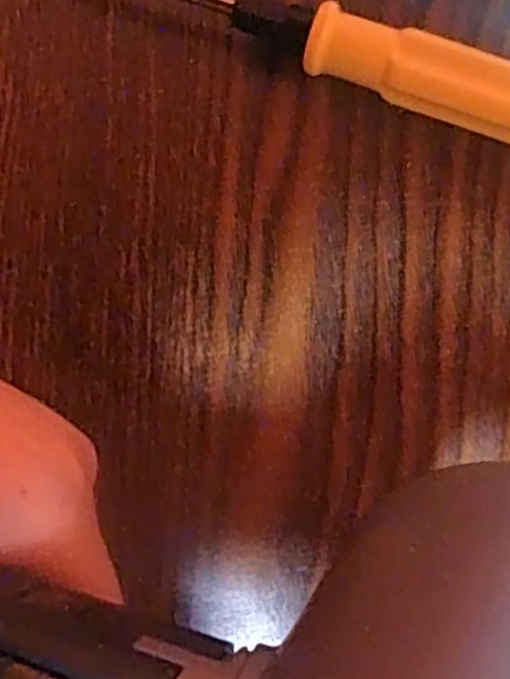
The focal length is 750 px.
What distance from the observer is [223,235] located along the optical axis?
0.209 metres

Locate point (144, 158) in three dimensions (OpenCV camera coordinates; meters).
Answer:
(-0.031, -0.052, 0.212)

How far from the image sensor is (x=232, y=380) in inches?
8.11

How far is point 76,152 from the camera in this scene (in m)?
0.213

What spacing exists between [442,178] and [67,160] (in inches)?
4.17

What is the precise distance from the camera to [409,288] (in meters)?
0.204

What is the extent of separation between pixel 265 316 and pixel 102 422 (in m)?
0.050

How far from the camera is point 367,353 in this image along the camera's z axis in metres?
0.203

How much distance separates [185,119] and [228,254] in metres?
0.041

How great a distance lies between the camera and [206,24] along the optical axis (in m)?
0.207

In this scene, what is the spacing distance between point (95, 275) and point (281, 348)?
0.178 ft

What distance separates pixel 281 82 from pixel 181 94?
29 mm

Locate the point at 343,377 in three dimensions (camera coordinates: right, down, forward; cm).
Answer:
(2.4, 0.9, 20.3)

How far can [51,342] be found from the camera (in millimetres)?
208

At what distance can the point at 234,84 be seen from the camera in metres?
0.209

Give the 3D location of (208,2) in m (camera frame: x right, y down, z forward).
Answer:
(-0.013, -0.095, 0.204)

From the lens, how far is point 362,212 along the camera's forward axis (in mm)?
206
